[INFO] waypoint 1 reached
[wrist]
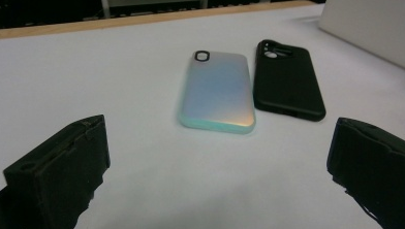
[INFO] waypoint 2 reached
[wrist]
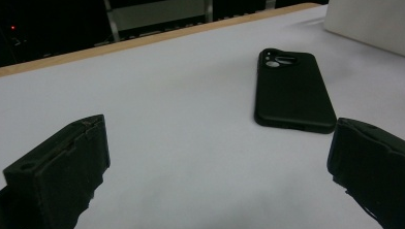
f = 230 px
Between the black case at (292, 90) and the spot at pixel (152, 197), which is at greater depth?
The black case at (292, 90).
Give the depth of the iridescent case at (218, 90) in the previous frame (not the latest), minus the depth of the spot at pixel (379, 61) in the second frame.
-2.8 inches.
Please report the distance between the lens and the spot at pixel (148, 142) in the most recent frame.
8.3 inches.
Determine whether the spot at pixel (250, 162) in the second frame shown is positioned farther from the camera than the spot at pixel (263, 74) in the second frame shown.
No.
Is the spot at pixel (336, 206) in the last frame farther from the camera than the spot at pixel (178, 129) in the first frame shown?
No.
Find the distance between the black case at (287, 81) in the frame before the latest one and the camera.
10.7 inches.
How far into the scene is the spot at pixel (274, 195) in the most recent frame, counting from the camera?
6.5 inches.
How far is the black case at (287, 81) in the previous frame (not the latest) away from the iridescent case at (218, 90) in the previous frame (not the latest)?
3.5 inches.
